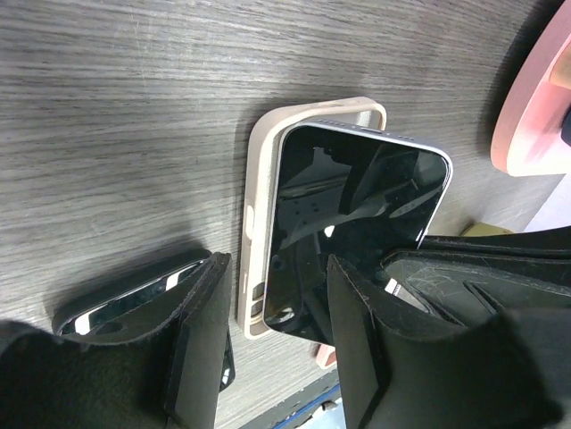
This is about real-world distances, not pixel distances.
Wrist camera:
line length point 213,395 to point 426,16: 19 cm
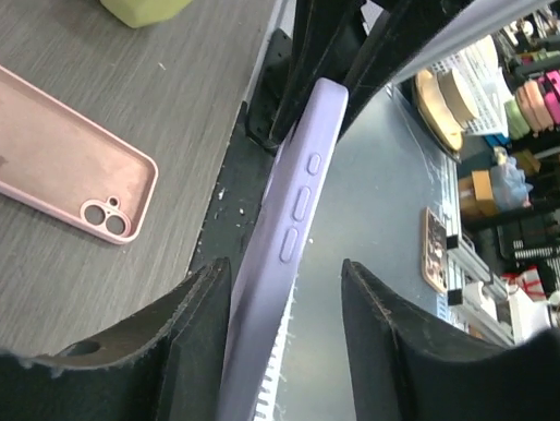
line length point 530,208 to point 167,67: 338 cm
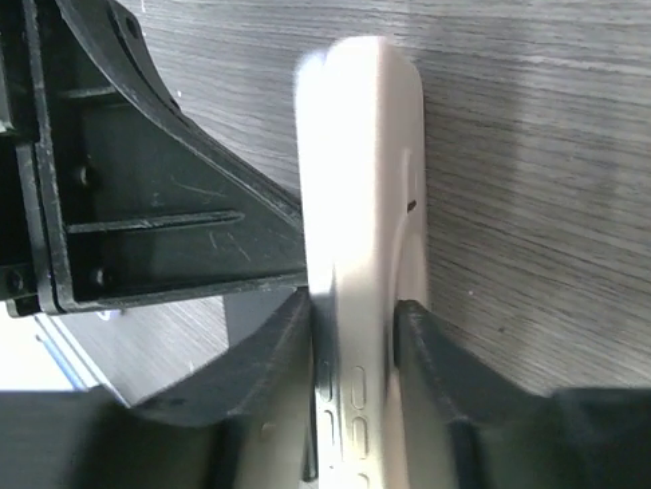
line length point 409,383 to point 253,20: 21 cm
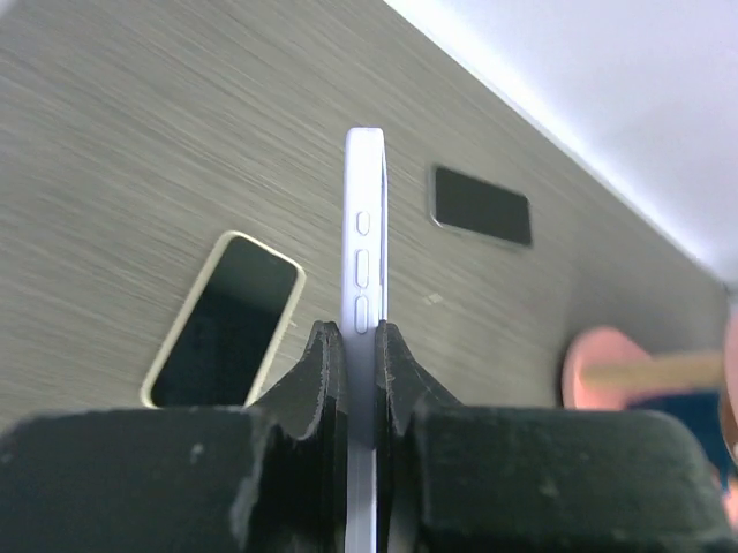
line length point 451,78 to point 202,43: 31 cm
